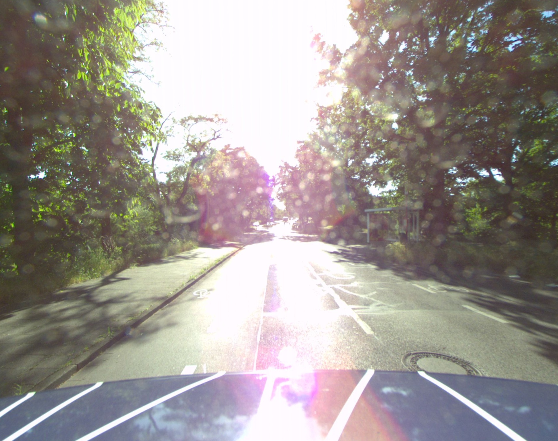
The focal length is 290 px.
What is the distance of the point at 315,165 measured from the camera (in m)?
30.7

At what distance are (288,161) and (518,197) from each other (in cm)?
3141

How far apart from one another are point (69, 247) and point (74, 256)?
59 cm

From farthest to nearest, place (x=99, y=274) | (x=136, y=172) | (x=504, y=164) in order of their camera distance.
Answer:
1. (x=504, y=164)
2. (x=136, y=172)
3. (x=99, y=274)

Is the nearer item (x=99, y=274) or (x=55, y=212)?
(x=99, y=274)

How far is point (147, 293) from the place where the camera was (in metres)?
6.87

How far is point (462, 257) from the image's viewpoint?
34.2 ft

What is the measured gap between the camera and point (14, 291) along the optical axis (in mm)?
5884

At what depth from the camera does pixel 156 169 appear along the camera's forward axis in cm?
1875

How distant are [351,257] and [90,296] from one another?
38.0ft

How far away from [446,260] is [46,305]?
12.0 m

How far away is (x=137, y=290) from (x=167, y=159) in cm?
2107

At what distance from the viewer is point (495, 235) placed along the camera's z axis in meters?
20.7

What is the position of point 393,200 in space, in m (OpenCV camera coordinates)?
(10.94, -1.92, 27.94)

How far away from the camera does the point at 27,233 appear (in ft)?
24.9

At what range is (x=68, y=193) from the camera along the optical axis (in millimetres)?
10030

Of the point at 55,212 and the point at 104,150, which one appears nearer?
the point at 104,150

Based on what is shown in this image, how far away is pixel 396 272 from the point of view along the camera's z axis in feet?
33.9

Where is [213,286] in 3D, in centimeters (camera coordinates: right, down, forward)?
(-186, 186, 813)

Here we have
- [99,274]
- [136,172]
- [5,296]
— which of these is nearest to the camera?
[5,296]

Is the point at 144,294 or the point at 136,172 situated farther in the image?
the point at 136,172

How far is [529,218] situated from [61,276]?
24517 millimetres

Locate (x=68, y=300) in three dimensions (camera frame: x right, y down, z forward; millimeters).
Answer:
(-4587, 1731, 6172)
